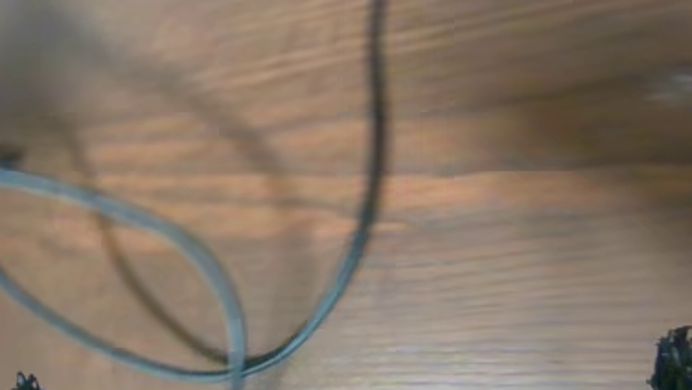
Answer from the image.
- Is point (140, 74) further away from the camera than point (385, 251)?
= yes
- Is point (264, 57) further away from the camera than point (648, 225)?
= yes
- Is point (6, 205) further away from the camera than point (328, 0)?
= yes
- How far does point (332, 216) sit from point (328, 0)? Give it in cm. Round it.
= 10
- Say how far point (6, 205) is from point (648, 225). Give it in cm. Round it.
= 33
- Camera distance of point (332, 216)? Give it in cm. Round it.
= 26
